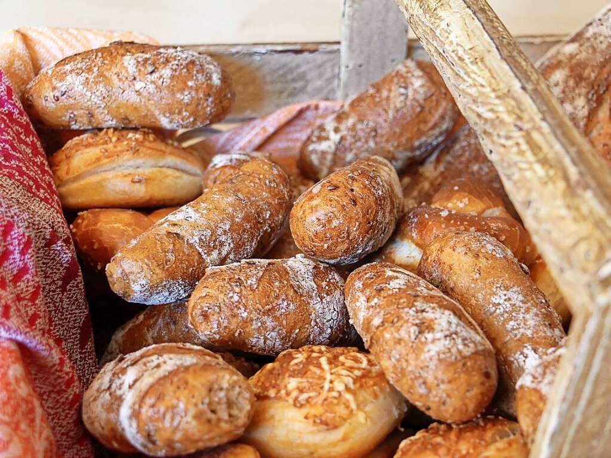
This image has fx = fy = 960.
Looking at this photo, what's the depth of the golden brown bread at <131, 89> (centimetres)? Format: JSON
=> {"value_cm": 67.3}
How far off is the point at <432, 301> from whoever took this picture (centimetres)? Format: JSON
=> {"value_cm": 53.9}
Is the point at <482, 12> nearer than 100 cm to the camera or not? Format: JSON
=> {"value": true}
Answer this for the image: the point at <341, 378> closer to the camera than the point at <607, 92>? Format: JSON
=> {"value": true}
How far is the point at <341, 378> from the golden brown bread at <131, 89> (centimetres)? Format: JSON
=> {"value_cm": 26.6}
